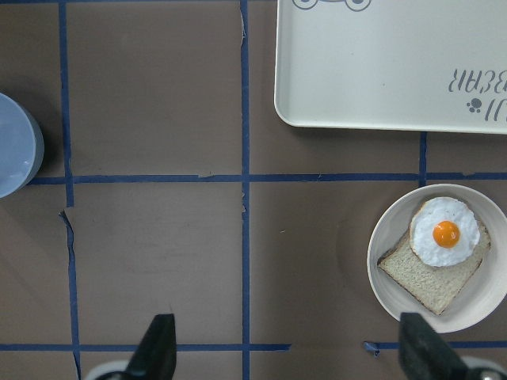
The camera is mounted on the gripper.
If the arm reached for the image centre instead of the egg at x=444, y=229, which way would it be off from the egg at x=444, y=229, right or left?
Left
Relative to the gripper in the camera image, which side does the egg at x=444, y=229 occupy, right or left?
Right
